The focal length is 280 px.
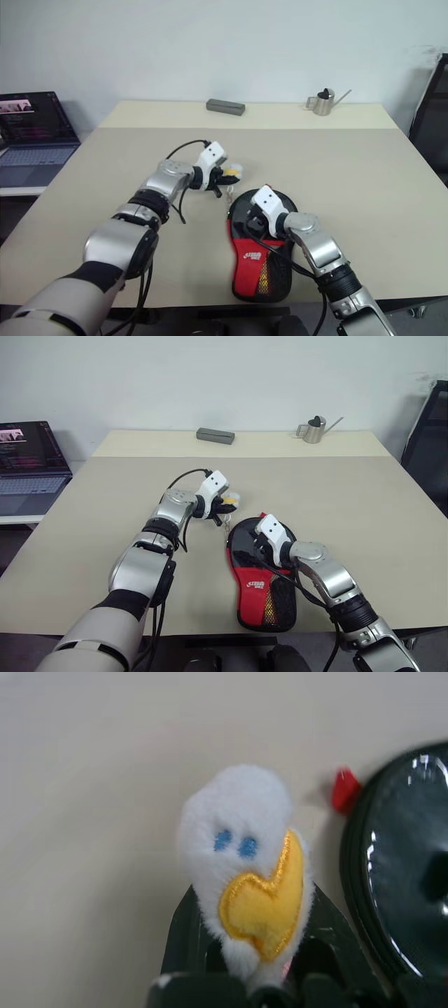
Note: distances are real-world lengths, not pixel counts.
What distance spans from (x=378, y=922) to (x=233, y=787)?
0.094 m

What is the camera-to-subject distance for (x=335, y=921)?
68 mm

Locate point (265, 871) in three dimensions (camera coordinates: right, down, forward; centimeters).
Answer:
(1.0, 0.7, 6.4)

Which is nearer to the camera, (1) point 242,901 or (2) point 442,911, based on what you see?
(1) point 242,901

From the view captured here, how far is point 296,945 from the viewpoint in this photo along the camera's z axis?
2.47 inches

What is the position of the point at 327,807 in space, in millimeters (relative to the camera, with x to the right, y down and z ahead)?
(60, -20, 159)

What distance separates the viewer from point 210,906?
0.064 m

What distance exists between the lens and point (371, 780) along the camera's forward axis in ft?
0.533

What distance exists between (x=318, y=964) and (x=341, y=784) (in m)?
0.126

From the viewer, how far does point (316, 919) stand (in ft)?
0.222

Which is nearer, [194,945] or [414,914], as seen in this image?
[194,945]

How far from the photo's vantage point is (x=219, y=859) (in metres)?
0.065

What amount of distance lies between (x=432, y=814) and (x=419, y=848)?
22mm

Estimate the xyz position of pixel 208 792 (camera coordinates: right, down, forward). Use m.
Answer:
(-0.004, -0.014, 0.082)

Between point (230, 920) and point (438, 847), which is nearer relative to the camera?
point (230, 920)

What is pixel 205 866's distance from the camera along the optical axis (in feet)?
0.215

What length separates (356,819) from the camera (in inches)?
5.83

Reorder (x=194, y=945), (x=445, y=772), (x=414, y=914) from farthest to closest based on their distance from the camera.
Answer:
(x=445, y=772) > (x=414, y=914) > (x=194, y=945)

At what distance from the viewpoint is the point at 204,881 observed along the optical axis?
6.6 centimetres

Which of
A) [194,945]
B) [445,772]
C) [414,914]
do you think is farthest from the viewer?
[445,772]

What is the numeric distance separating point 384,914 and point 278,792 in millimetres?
89

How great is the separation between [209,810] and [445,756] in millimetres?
171

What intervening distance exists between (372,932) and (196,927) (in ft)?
0.313
